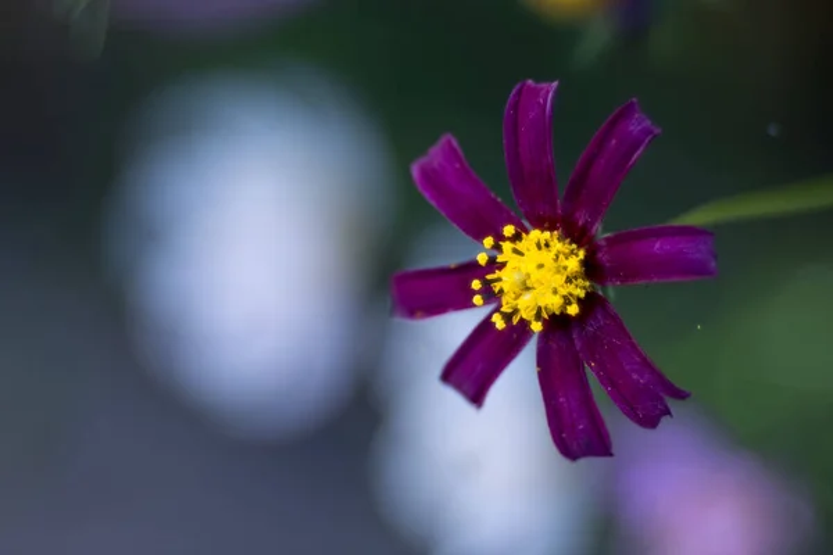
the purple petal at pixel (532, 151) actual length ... 1.8 centimetres
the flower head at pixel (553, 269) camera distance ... 16.8 centimetres
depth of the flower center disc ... 16.8 centimetres
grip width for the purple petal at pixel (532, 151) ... 0.6 centimetres
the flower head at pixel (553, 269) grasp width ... 4.6 centimetres
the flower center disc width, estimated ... 1.4 centimetres
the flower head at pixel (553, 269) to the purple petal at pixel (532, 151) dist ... 1.5 centimetres
